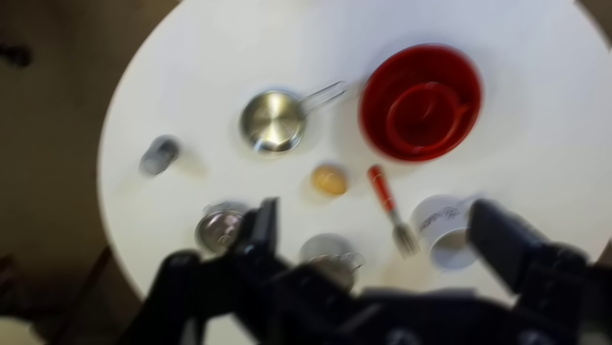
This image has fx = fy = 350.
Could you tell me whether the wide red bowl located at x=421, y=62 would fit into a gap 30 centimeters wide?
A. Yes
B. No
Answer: A.
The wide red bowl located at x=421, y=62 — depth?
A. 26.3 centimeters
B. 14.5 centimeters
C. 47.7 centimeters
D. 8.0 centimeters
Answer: C.
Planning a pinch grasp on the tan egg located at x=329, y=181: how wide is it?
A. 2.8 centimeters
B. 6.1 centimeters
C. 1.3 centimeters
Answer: B.
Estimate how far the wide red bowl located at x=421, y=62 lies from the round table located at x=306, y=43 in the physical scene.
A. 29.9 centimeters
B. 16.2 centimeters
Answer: B.
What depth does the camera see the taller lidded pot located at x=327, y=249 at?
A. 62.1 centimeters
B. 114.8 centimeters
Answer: A.
